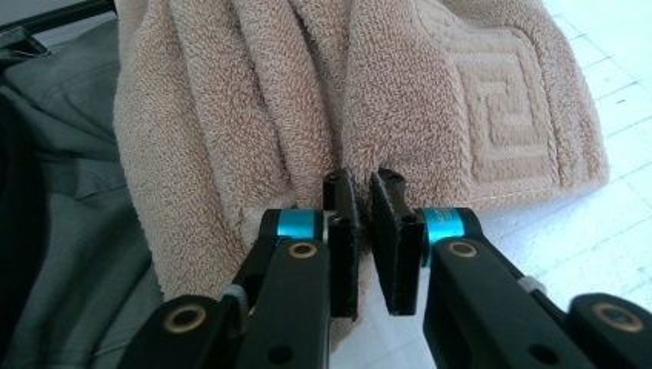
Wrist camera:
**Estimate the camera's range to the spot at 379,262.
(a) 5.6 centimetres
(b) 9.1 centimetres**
(b)

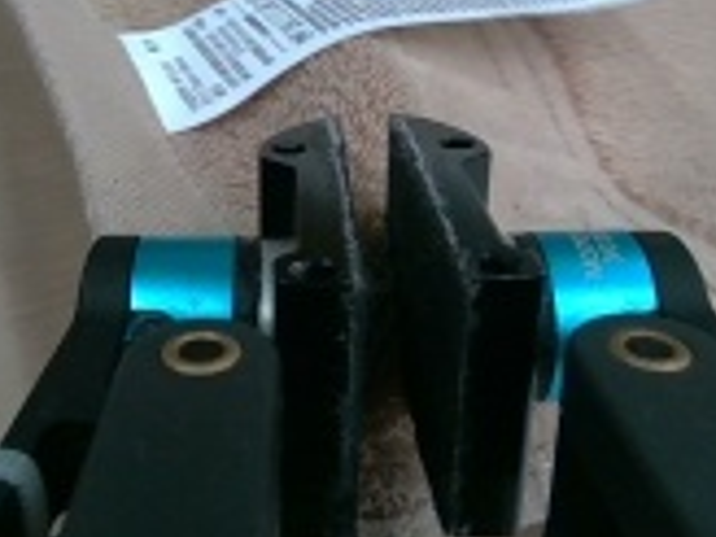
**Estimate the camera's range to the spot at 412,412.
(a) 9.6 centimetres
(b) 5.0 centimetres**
(a)

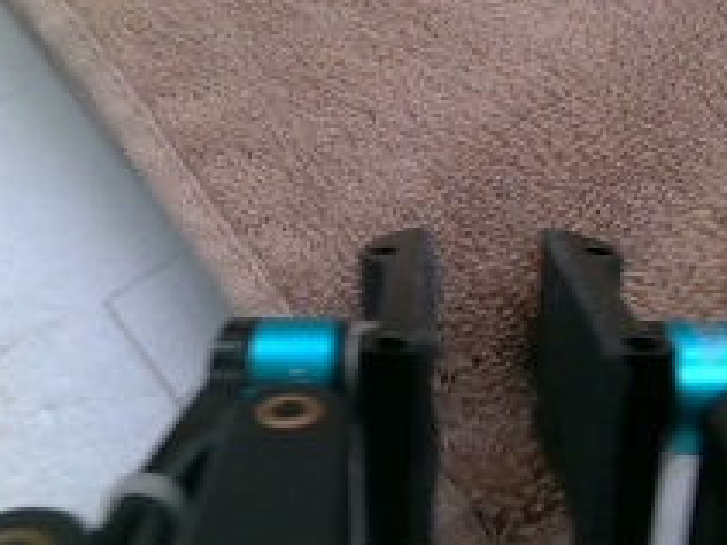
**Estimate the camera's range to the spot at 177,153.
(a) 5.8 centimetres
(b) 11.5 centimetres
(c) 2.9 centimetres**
(b)

